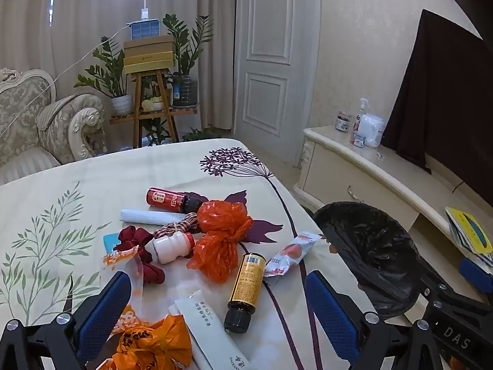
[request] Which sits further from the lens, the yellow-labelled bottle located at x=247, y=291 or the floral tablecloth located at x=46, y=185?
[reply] the floral tablecloth
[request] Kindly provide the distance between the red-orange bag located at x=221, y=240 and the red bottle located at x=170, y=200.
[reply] 0.097 m
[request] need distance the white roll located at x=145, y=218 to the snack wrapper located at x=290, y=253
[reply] 0.166 m
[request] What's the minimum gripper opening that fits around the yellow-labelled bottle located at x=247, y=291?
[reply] 0.021 m
